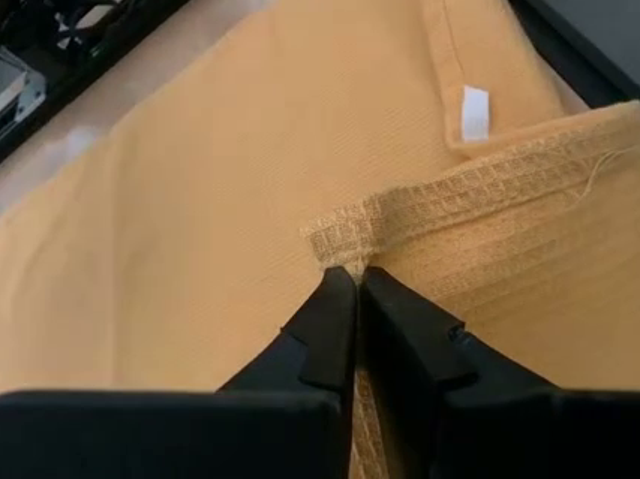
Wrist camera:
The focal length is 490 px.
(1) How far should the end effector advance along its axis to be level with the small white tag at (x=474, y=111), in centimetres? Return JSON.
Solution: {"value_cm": 14.1}
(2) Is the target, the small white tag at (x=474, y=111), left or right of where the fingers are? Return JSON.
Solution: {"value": "right"}
